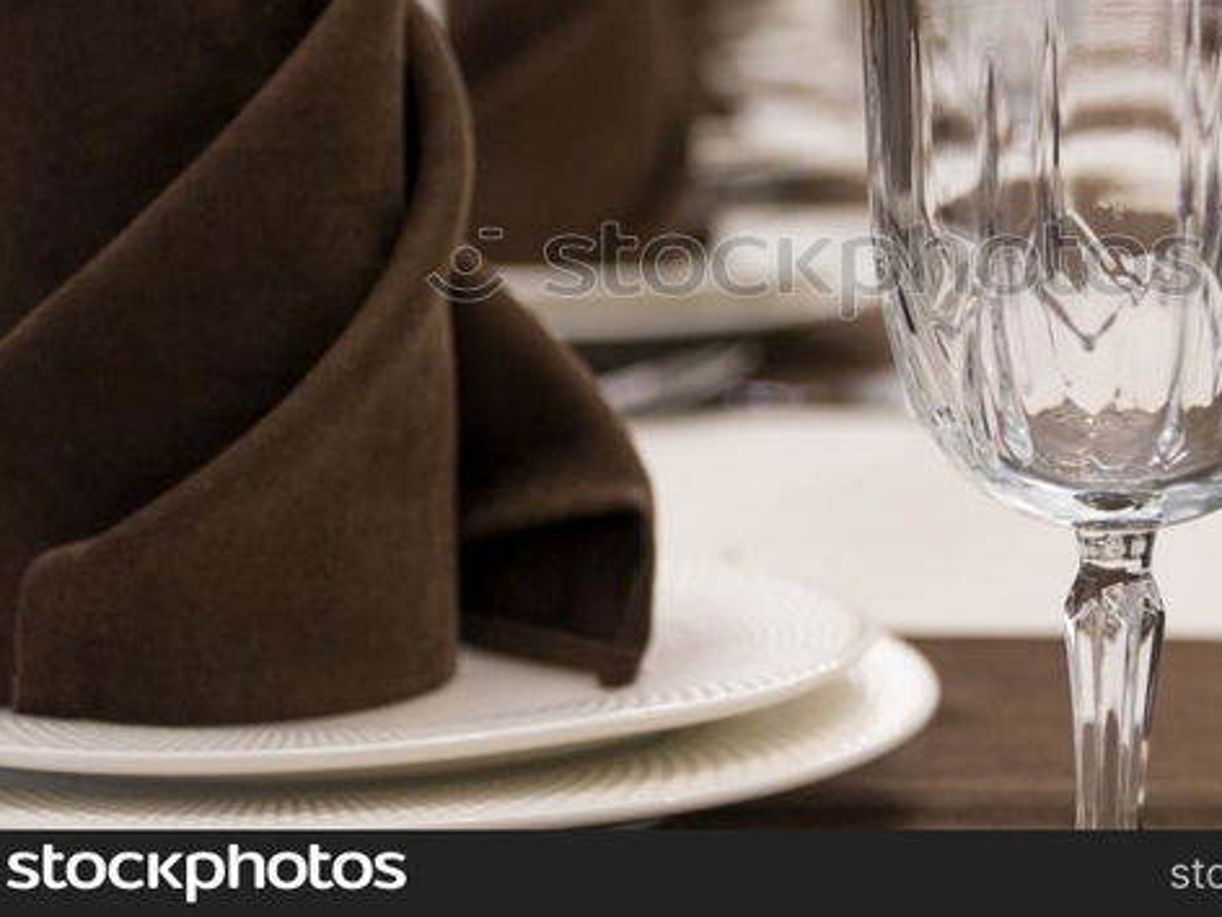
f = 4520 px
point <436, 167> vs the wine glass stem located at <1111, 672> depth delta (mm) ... 123
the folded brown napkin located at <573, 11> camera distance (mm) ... 1409
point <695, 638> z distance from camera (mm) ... 880
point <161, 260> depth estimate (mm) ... 807
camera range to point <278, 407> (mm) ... 808
